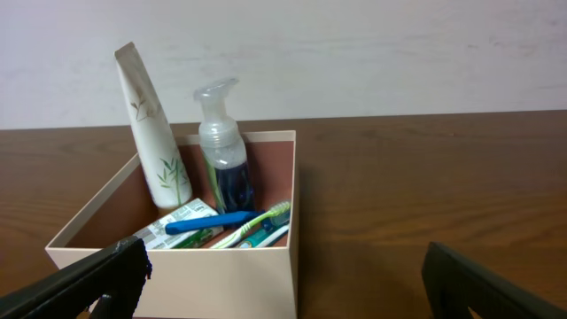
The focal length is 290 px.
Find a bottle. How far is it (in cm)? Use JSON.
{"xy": [221, 142], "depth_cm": 29.1}
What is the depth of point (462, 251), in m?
0.294
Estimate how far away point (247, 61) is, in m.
0.556
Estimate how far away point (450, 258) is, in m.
0.080
